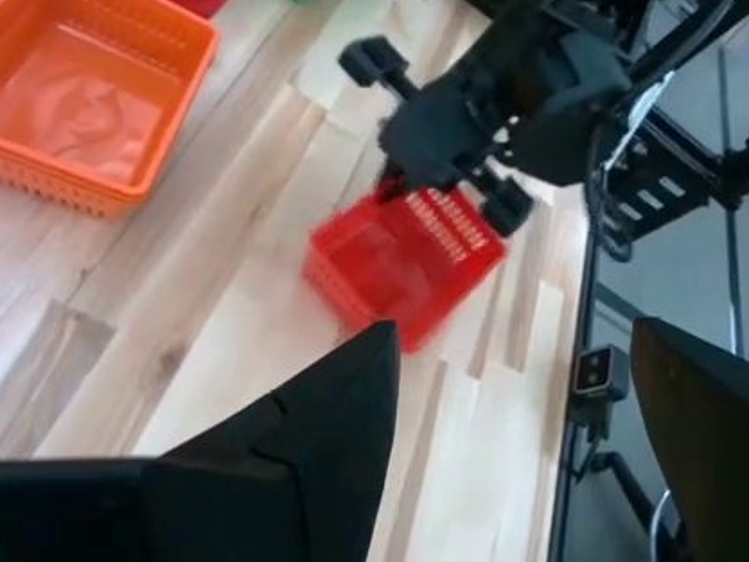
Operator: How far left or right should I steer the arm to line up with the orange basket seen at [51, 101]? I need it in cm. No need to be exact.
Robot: Left: 29 cm.
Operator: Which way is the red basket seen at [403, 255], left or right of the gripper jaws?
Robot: Left.
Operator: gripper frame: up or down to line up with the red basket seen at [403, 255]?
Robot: Down.
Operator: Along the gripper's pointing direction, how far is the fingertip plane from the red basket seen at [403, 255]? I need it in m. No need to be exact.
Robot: 0.38 m.
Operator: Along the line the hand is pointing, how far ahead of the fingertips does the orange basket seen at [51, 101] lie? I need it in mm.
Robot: 308 mm.
